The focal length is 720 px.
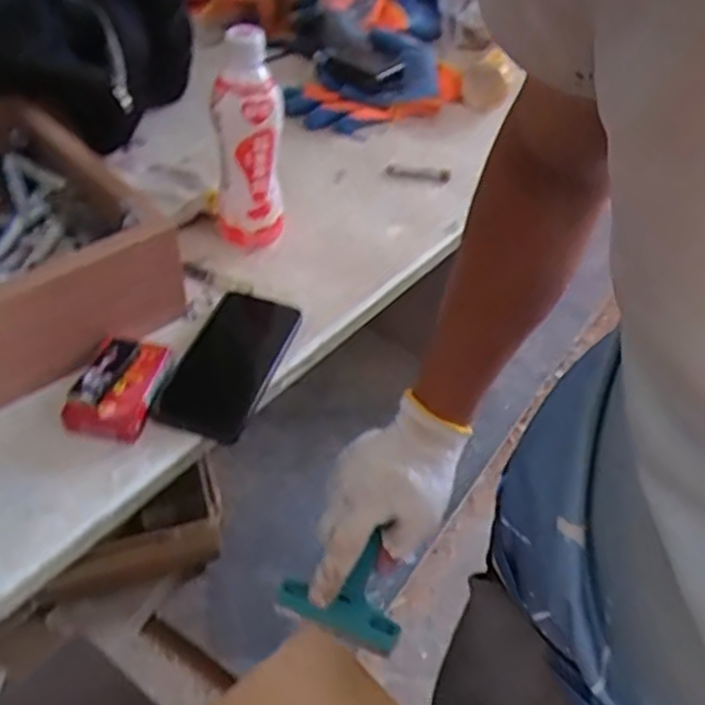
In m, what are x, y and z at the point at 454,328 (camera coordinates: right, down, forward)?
(0.075, -0.018, 0.526)

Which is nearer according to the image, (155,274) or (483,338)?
(483,338)

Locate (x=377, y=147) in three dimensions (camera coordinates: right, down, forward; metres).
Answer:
(0.030, -0.250, 0.877)

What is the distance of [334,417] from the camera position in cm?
150.0

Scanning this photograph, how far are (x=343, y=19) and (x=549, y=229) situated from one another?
0.66 metres

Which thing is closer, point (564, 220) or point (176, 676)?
point (564, 220)

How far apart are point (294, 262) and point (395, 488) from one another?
0.26m

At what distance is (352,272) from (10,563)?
0.39 metres

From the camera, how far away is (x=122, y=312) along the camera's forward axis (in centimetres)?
59.3

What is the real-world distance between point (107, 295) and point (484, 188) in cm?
30.4

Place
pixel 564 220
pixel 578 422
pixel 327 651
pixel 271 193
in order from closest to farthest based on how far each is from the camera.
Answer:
pixel 578 422 < pixel 564 220 < pixel 327 651 < pixel 271 193

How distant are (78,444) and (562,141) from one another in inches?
16.12

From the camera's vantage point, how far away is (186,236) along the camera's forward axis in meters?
0.72

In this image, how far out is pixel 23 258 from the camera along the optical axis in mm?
611

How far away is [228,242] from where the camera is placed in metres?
0.71

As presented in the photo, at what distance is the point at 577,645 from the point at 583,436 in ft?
0.40

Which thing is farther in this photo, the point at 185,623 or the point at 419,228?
the point at 185,623

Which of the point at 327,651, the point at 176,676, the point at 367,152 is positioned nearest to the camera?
the point at 327,651

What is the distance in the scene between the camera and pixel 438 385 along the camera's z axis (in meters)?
0.54

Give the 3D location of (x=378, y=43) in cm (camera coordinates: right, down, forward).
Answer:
(3.6, -43.4, 101.2)

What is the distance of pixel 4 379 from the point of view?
1.786 feet

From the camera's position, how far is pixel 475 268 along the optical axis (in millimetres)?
529

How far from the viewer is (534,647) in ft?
1.65
